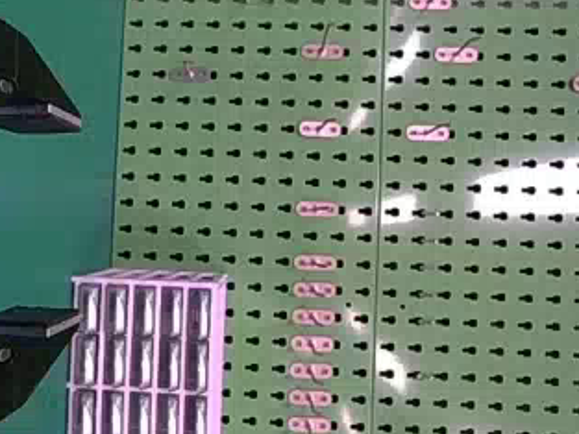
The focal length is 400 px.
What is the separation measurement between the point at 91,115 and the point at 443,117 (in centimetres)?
62.5

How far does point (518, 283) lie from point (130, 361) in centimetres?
69.2

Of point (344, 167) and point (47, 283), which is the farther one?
point (344, 167)

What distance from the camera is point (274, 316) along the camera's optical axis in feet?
2.46

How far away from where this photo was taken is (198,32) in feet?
2.46

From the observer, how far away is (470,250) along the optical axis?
2.526 feet

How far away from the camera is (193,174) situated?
741 mm

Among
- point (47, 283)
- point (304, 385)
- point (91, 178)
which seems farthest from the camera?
point (304, 385)

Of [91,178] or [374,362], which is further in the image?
[374,362]

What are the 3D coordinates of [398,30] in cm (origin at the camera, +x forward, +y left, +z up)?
(78.7, -20.6, 35.8)

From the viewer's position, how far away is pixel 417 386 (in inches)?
29.75

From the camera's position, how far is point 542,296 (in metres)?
0.78

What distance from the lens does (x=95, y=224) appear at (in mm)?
652

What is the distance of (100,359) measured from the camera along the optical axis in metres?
0.57

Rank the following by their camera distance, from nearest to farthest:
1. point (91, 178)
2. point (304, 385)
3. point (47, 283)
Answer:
point (47, 283), point (91, 178), point (304, 385)

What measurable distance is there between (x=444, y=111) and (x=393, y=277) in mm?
325

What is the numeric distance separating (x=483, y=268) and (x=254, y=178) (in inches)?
17.90

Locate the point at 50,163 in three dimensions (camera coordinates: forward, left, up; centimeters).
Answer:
(50.1, 31.9, 7.2)

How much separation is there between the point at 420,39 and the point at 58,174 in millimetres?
678

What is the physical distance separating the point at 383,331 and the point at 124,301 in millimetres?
463

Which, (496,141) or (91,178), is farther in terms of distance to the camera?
(496,141)

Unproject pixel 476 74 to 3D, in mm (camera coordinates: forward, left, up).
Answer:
(782, -345, 266)

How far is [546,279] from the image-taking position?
77.7 cm
